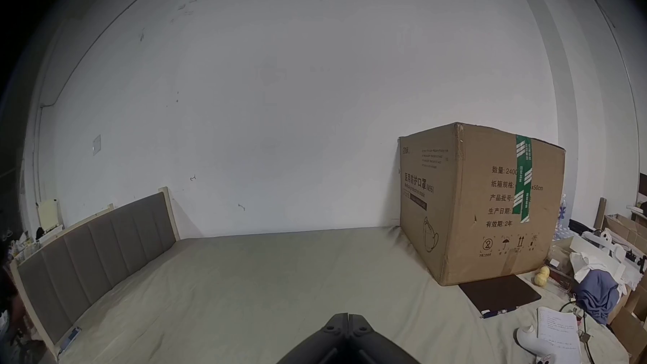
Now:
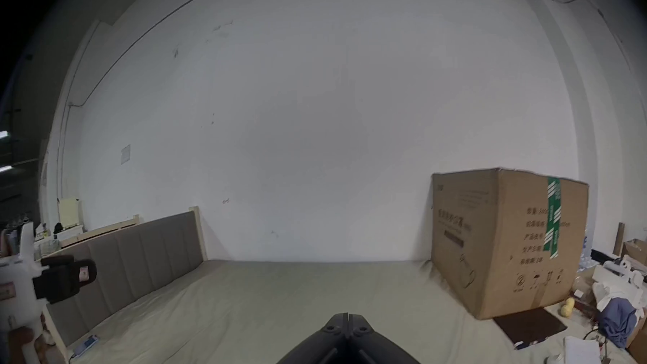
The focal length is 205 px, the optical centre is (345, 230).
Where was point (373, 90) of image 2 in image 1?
[335, 56]
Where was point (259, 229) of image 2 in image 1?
[227, 203]
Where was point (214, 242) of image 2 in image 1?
[185, 221]
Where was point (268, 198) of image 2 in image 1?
[232, 171]
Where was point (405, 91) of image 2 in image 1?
[370, 56]
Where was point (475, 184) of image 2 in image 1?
[435, 143]
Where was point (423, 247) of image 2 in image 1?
[391, 213]
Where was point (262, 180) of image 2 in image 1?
[226, 153]
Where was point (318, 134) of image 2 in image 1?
[279, 102]
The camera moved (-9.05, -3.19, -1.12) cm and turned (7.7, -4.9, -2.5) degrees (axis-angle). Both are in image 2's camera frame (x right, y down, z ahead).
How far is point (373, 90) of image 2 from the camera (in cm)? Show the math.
In image 1: (335, 56)
Lens distortion: too large to triangulate
Estimated depth ≈ 97.0 cm
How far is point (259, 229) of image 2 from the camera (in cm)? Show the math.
In image 1: (227, 203)
Lens distortion: too large to triangulate
Estimated depth ≈ 119.5 cm
